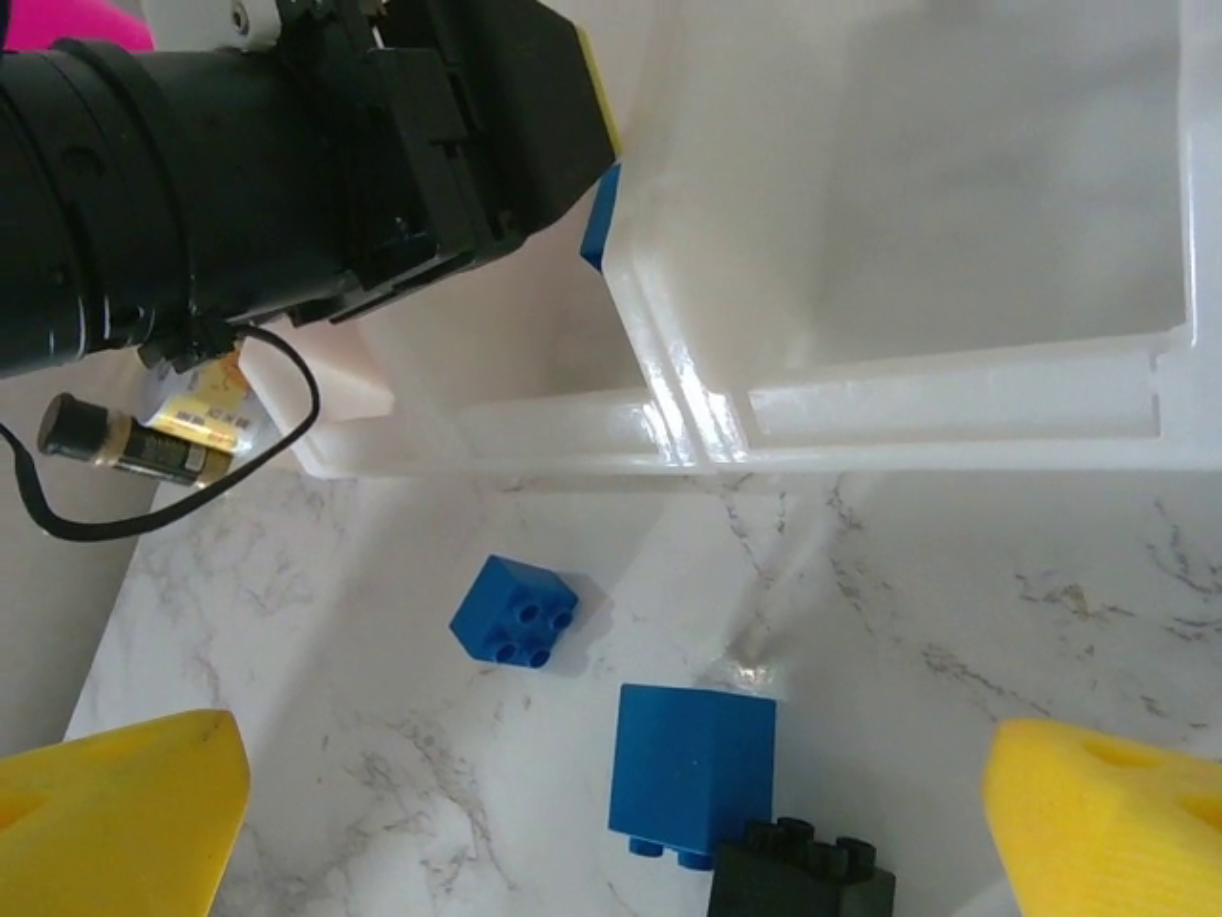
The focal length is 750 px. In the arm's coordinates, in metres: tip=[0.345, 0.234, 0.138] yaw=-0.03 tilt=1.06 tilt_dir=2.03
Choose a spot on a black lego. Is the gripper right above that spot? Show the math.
Black lego: pixel (802, 885)
Going straight down, the gripper lands at: (948, 790)
Error right in the picture ≈ -0.024 m
Error up in the picture ≈ -0.020 m
Picture right, in the arm's axes = (cos(yaw), sin(yaw)) = (cos(-0.03), sin(-0.03)) = (1.000, -0.030)
Picture up, in the arm's axes = (-sin(yaw), cos(yaw)) = (0.030, 1.000)
Move = error right × picture right + error up × picture up = -0.024 × (1.000, -0.030) + (-0.020) × (0.030, 1.000) = (-0.025, -0.019) m
Target = tip + move = (0.345, 0.234) + (-0.025, -0.019) = (0.320, 0.215) m
Length of the move = √((-0.025)² + (-0.019)²) = 0.031 m
Lined up (within 0.02 m)? 0.031 ≥ 0.02, so no
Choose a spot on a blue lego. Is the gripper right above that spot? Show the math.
Blue lego: pixel (516, 614)
Going straight down, the gripper lands at: (948, 790)
Error right in the picture ≈ -0.121 m
Error up in the picture ≈ 0.055 m
Picture right, in the arm's axes = (cos(yaw), sin(yaw)) = (cos(-0.03), sin(-0.03)) = (1.000, -0.030)
Picture up, in the arm's axes = (-sin(yaw), cos(yaw)) = (0.030, 1.000)
Move = error right × picture right + error up × picture up = -0.121 × (1.000, -0.030) + 0.055 × (0.030, 1.000) = (-0.119, 0.059) m
Target = tip + move = (0.345, 0.234) + (-0.119, 0.059) = (0.226, 0.293) m
Length of the move = √((-0.119)² + 0.059²) = 0.133 m
Lined up (within 0.02 m)? 0.133 ≥ 0.02, so no
